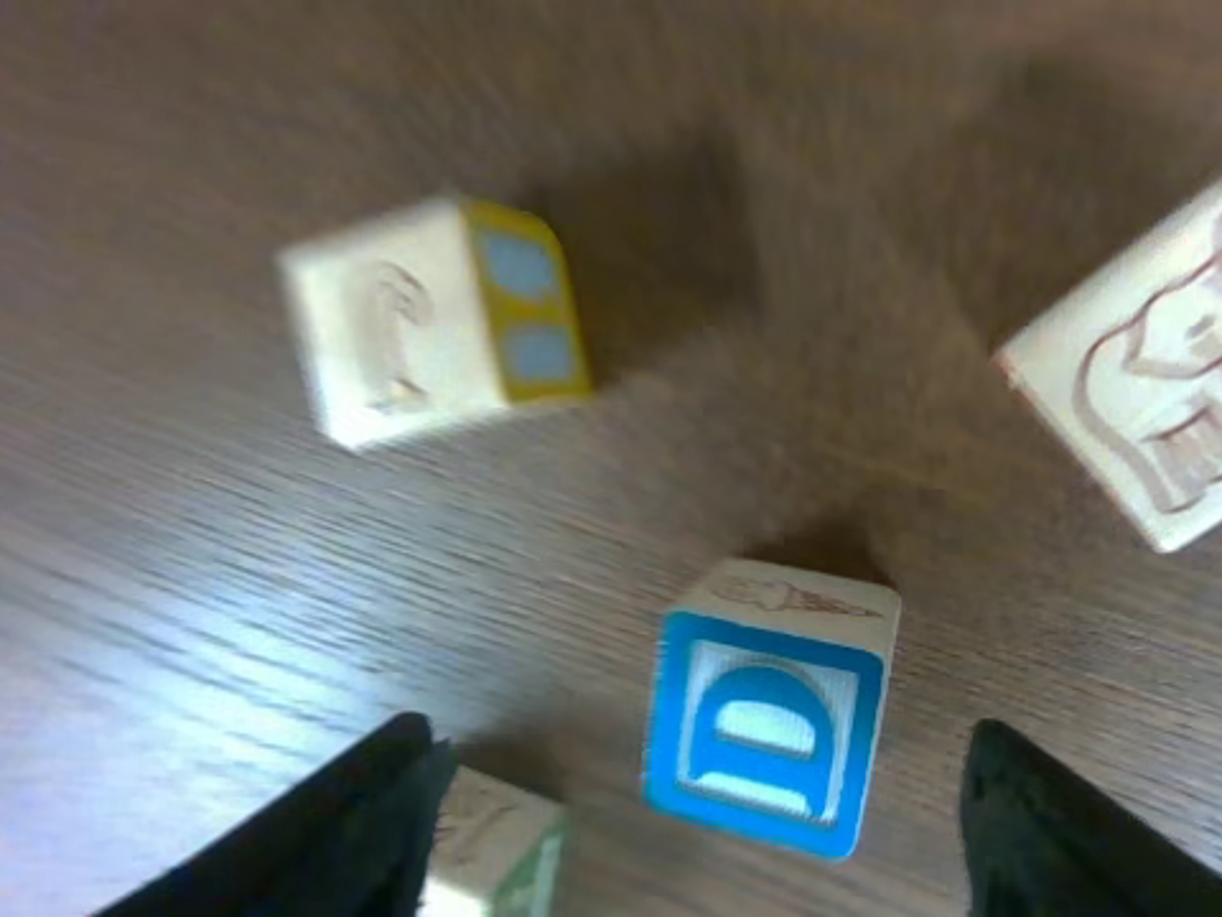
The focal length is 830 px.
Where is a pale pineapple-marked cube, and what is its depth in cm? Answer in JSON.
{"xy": [428, 291], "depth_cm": 11.7}
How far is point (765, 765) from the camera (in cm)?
11.1
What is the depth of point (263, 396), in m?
0.165
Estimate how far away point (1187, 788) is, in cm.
12.4
